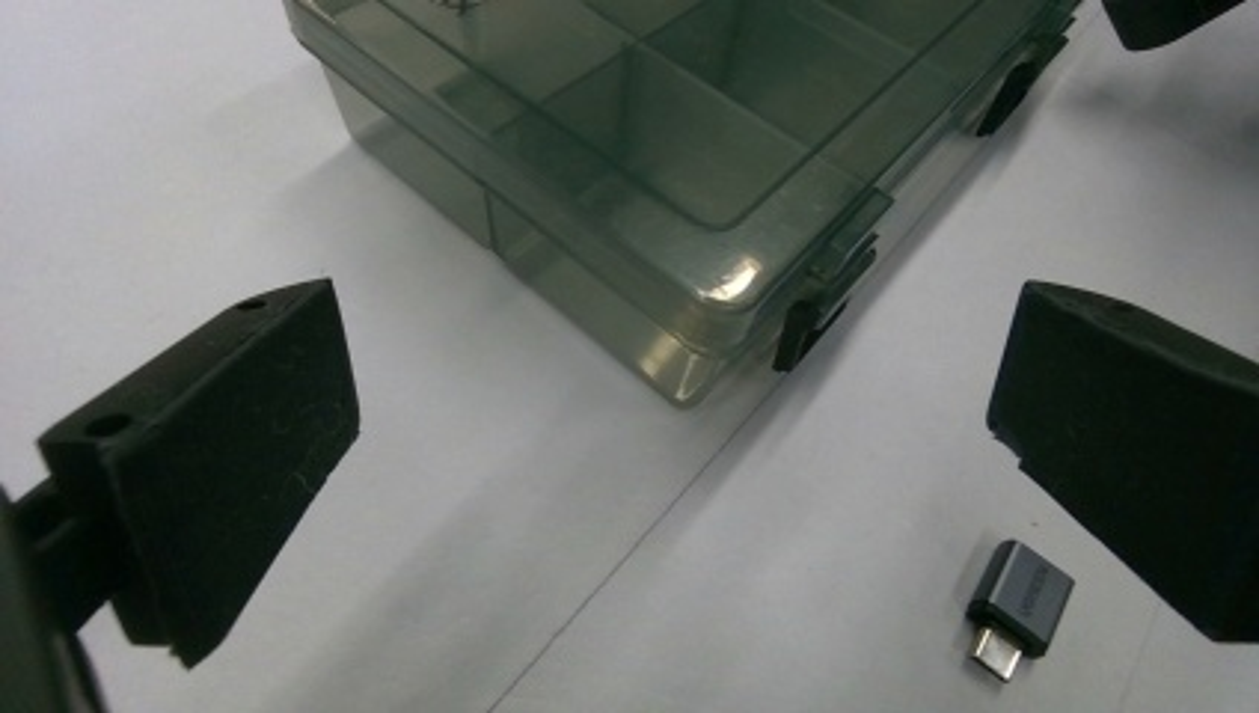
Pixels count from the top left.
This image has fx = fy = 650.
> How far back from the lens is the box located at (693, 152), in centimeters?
13.2
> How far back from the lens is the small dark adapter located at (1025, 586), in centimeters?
13.1
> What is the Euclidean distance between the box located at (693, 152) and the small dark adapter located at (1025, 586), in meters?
0.112
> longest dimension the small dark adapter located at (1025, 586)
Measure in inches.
1.0
